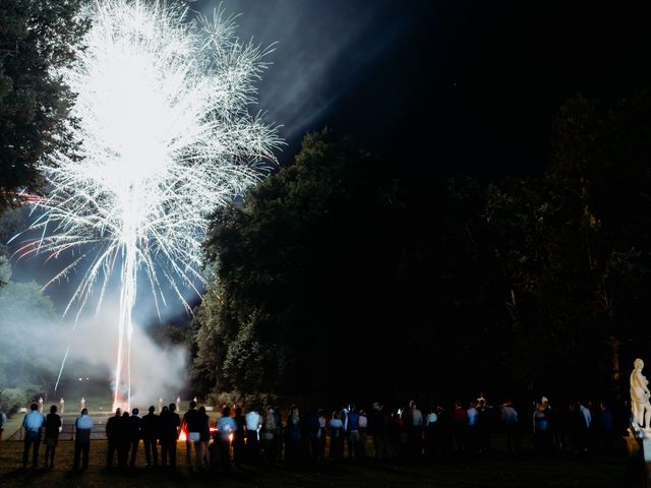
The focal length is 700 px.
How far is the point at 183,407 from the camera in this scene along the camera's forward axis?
180ft

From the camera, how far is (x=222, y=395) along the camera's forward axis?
43000 millimetres

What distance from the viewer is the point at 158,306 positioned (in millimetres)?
75250

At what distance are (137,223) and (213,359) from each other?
16718 mm

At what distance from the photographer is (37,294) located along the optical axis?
63.8 meters

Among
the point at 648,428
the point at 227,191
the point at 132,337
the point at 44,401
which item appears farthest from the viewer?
the point at 132,337

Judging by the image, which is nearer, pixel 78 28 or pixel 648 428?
pixel 648 428

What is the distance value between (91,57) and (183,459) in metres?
16.3

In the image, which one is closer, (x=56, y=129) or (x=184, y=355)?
(x=56, y=129)

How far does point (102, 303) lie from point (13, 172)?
5974 cm

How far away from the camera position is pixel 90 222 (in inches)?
1303

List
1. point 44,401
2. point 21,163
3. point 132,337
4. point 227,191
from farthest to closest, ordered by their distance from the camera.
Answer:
point 132,337
point 44,401
point 227,191
point 21,163

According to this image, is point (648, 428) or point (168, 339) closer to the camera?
point (648, 428)

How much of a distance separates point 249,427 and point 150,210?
17001 millimetres

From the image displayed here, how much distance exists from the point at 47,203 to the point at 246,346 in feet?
48.0

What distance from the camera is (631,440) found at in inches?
598

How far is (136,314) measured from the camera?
7431cm

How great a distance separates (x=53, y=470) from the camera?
16.0 meters

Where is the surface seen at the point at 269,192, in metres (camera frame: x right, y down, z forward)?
(-3.51, -3.20, 43.34)

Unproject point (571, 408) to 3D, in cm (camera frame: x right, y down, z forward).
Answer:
(883, 591, 2505)

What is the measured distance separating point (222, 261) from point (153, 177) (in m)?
10.3

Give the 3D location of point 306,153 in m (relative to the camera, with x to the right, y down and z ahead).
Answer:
(-1.18, -5.69, 43.53)

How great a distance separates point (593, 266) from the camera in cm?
3027
